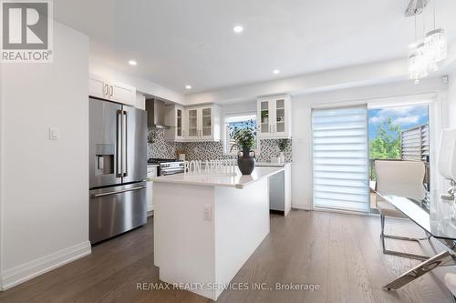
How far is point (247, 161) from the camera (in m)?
2.207
